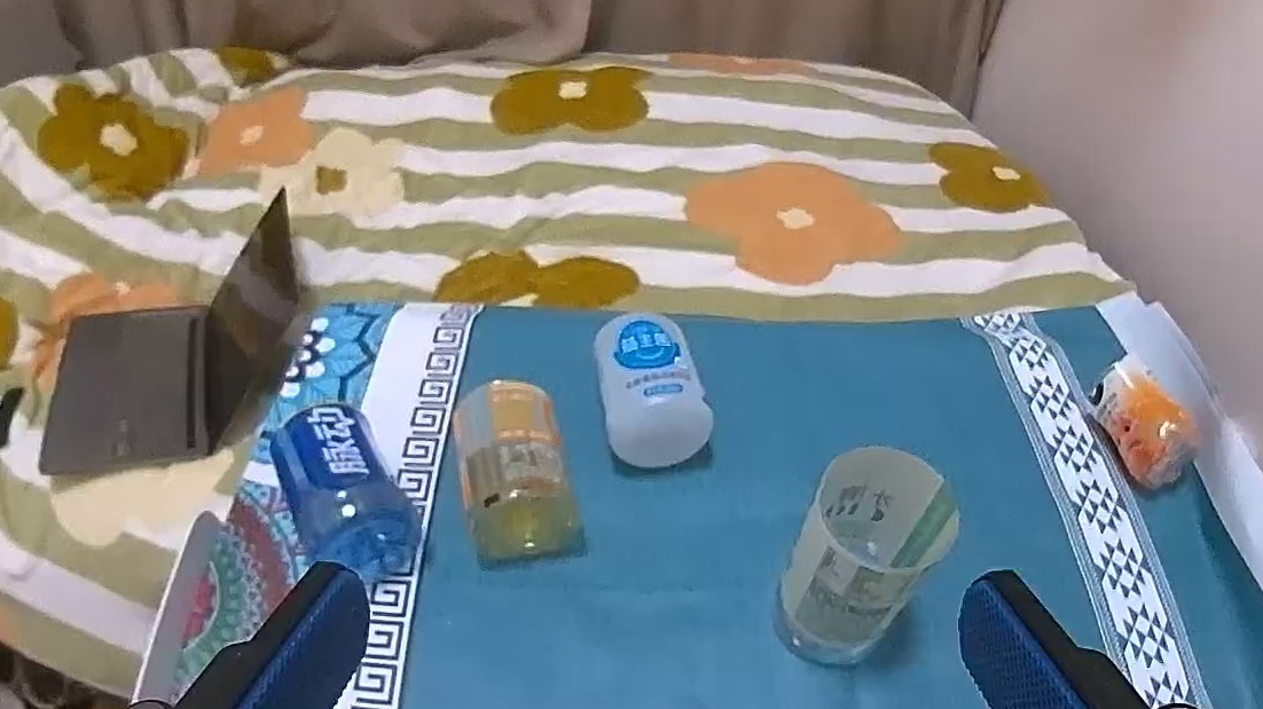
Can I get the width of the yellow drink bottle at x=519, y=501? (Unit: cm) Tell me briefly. Around 5.5 centimetres, I'd say.
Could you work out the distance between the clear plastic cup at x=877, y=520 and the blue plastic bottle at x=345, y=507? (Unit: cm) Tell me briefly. roughly 25.5 centimetres
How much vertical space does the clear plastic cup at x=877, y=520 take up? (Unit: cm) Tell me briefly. Its top is 10.1 centimetres up.
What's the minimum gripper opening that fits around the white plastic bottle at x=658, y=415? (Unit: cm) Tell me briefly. Probably around 5.5 centimetres.
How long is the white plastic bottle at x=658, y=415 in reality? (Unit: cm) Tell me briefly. About 9.0 centimetres, I think.
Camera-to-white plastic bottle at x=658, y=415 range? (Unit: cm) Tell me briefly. It's about 38.0 centimetres away.
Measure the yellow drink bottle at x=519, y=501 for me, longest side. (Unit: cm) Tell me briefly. Estimated 9.6 centimetres.
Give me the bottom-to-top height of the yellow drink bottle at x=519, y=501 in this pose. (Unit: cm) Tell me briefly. I'd say 5.9 centimetres.
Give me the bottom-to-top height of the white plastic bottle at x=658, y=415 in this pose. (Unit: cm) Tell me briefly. It stands 6.1 centimetres high.
